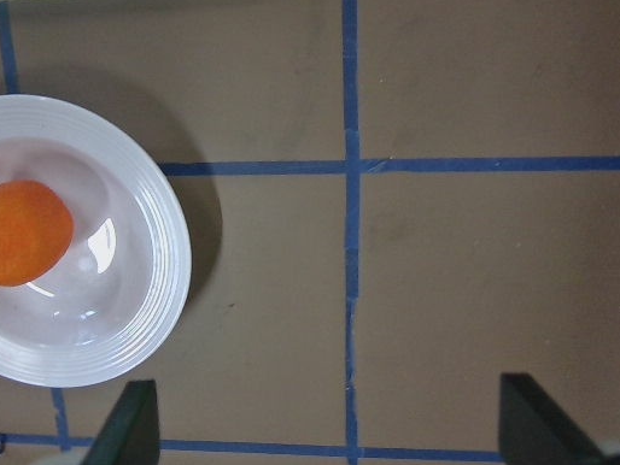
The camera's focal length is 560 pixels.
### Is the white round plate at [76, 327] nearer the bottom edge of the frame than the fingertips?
No.

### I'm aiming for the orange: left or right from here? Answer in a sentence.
Relative to the end effector, the orange falls on the left.

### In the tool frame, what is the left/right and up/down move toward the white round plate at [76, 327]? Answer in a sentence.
To center the white round plate at [76, 327] on the tool axis, the gripper moves 17.4 centimetres to the left and 7.5 centimetres down.

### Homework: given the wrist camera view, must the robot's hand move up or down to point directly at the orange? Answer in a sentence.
In the camera picture, the vertical way to aim at the orange is up.

